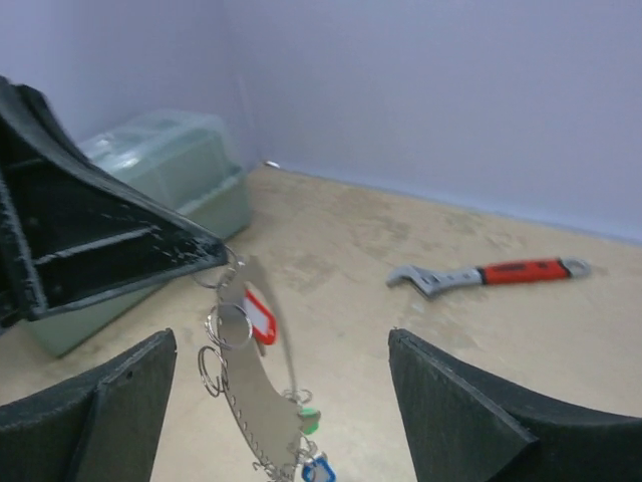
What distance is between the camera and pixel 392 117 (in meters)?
0.777

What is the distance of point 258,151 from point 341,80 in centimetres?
32.5

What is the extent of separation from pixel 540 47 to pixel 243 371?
0.593m

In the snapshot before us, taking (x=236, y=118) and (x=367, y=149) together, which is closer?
(x=367, y=149)

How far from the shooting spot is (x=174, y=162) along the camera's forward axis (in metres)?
0.648

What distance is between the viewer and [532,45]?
592 mm

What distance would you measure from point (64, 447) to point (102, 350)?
608 millimetres

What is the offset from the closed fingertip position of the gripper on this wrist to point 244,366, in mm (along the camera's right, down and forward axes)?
(-22, 30, 51)

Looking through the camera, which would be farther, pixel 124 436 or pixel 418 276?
pixel 418 276

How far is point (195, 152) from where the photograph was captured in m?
0.671

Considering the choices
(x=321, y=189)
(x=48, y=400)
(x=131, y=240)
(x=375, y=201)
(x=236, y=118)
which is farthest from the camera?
(x=236, y=118)

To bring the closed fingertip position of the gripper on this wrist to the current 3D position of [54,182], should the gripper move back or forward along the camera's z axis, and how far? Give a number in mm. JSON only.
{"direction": "forward", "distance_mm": 24}

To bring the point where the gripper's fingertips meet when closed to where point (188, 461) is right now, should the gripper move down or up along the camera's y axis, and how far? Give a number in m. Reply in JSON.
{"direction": "down", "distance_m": 0.206}

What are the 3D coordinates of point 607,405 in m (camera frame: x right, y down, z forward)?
(0.278, 0.160, 0.440)

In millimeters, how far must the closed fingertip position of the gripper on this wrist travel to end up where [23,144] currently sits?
122

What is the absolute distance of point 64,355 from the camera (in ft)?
1.973

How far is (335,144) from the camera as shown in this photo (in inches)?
35.08

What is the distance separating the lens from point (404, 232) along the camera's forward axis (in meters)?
0.722

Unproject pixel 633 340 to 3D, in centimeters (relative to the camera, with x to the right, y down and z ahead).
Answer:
(34.0, 10.9, 49.6)

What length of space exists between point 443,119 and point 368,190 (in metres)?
0.194

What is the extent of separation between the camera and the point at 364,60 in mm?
748

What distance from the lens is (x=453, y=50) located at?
0.653m

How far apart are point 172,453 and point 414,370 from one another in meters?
0.433

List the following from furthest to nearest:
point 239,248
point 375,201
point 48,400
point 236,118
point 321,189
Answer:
point 236,118, point 321,189, point 375,201, point 239,248, point 48,400

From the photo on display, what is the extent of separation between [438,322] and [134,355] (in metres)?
0.493

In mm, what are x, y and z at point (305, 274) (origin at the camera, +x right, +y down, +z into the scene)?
(-25, 52, 671)

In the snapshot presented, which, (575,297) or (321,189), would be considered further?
(321,189)
